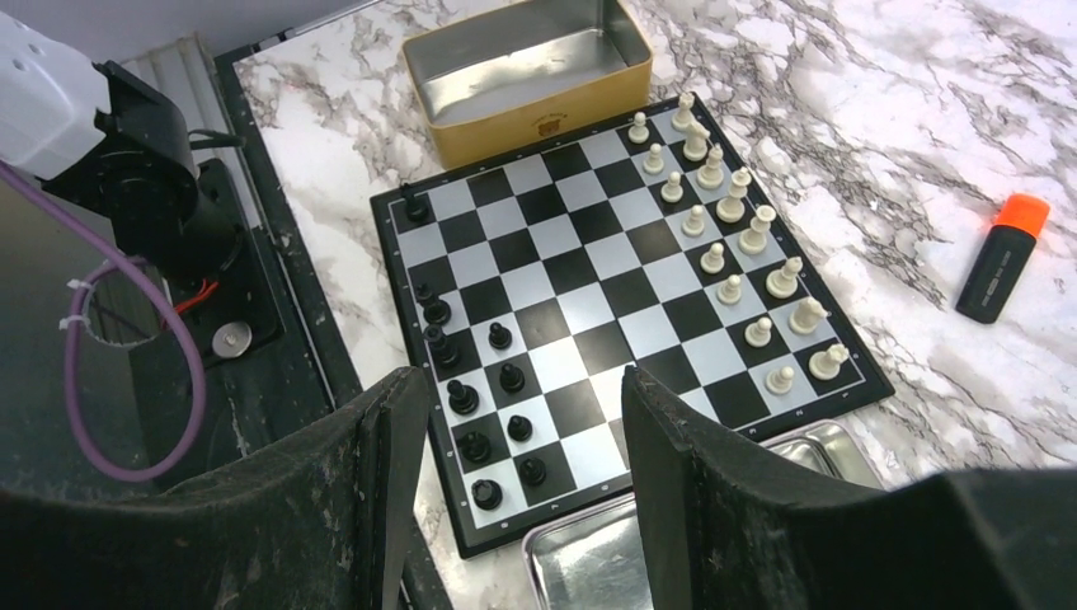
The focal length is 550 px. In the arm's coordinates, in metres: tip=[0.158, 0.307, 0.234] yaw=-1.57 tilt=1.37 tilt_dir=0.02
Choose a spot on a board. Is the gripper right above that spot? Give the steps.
Board: pixel (551, 250)
Spot straight below the gripper: (560, 503)
Error right in the picture ≈ -0.002 m
Error up in the picture ≈ 0.175 m
Picture right, in the arm's axes = (cos(yaw), sin(yaw)) = (cos(-1.57), sin(-1.57)) = (0.001, -1.000)
Picture up, in the arm's axes = (-sin(yaw), cos(yaw)) = (1.000, 0.001)
Move = error right × picture right + error up × picture up = -0.002 × (0.001, -1.000) + 0.175 × (1.000, 0.001) = (0.175, 0.002) m
New position = tip + move = (0.158, 0.307) + (0.175, 0.002) = (0.333, 0.309) m
Length of the move = √(0.175² + 0.002²) = 0.175 m
Lined up (within 0.02 m)? 0.175 ≥ 0.02, so no
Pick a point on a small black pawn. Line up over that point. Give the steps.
Small black pawn: pixel (461, 393)
Spot straight below the gripper: (560, 503)
Error right in the picture ≈ -0.058 m
Error up in the picture ≈ 0.063 m
Picture right, in the arm's axes = (cos(yaw), sin(yaw)) = (cos(-1.57), sin(-1.57)) = (0.001, -1.000)
Picture up, in the arm's axes = (-sin(yaw), cos(yaw)) = (1.000, 0.001)
Move = error right × picture right + error up × picture up = -0.058 × (0.001, -1.000) + 0.063 × (1.000, 0.001) = (0.063, 0.058) m
New position = tip + move = (0.158, 0.307) + (0.063, 0.058) = (0.221, 0.365) m
Length of the move = √(0.063² + 0.058²) = 0.086 m
Lined up already (within 0.02 m)? 0.086 ≥ 0.02, so no
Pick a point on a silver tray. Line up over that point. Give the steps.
Silver tray: pixel (584, 549)
Spot straight below the gripper: (560, 503)
Error right in the picture ≈ 0.014 m
Error up in the picture ≈ -0.024 m
Picture right, in the arm's axes = (cos(yaw), sin(yaw)) = (cos(-1.57), sin(-1.57)) = (0.001, -1.000)
Picture up, in the arm's axes = (-sin(yaw), cos(yaw)) = (1.000, 0.001)
Move = error right × picture right + error up × picture up = 0.014 × (0.001, -1.000) + (-0.024) × (1.000, 0.001) = (-0.024, -0.014) m
New position = tip + move = (0.158, 0.307) + (-0.024, -0.014) = (0.134, 0.293) m
Length of the move = √((-0.024)² + (-0.014)²) = 0.028 m
Lined up already (within 0.02 m)? 0.028 ≥ 0.02, so no
